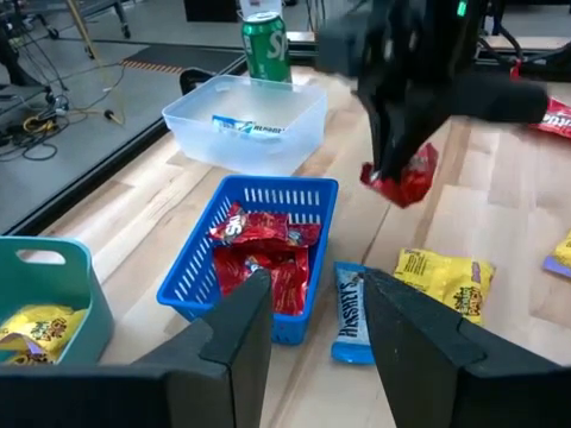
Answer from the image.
Between the spot at pixel (521, 113) and the blue-and-white bar at (350, 312), the distance is 177 mm.
Of the pair the spot at pixel (259, 260) and the spot at pixel (102, 150), the one farther out is the spot at pixel (102, 150).
From the lens, the blue-and-white bar at (350, 312) is about 297 mm away.
From where the picture was taken, the spot at pixel (426, 383) is about 69 mm away.
